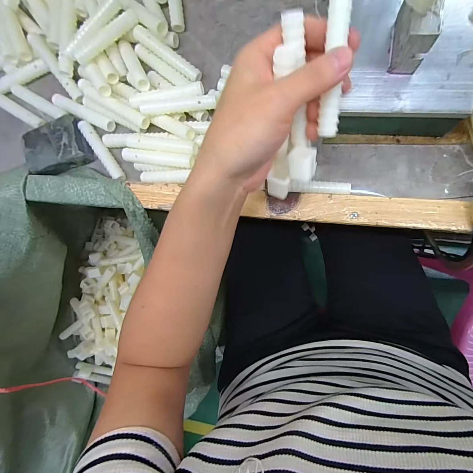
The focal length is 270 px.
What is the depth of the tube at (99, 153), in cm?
31.4
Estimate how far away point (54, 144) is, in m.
0.311
